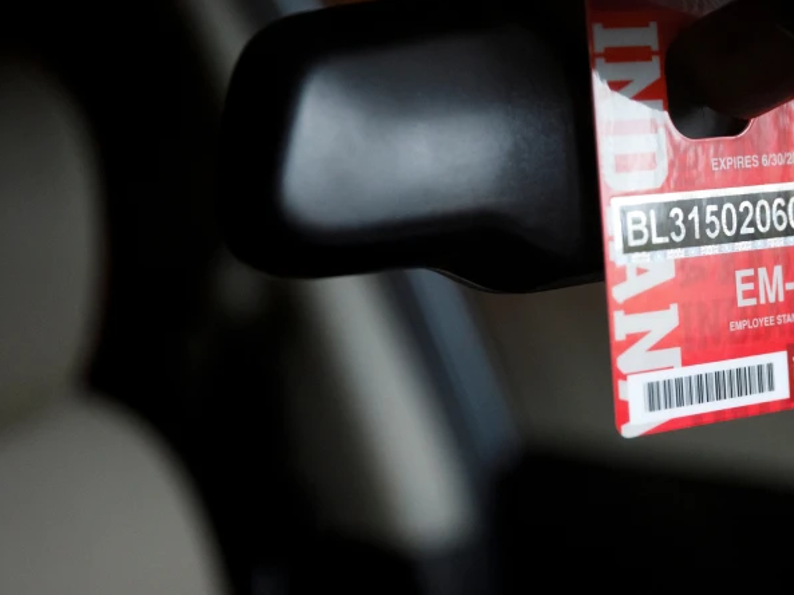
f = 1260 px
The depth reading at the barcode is thirty-two centimetres.
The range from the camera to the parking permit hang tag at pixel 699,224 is thirty-two centimetres.
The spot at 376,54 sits thirty centimetres from the camera.
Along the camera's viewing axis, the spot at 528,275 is thirty-three centimetres out.
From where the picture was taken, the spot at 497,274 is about thirty-three centimetres away.
